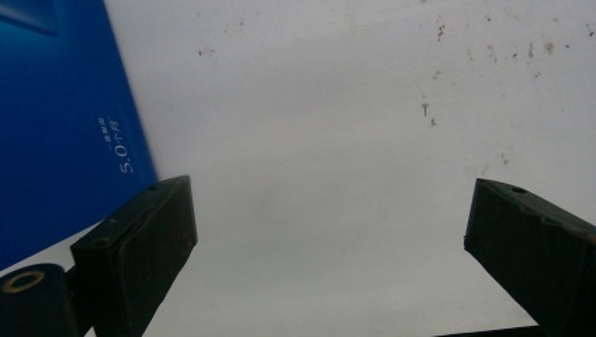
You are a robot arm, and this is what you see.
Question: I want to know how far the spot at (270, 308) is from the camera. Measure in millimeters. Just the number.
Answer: 224

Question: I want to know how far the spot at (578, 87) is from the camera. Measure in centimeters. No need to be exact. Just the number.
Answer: 18

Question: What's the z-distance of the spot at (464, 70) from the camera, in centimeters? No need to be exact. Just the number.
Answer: 18

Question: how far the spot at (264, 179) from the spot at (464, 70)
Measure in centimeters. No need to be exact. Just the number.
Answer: 14

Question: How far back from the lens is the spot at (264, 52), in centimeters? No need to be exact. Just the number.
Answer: 19

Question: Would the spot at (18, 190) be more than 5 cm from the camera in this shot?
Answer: yes

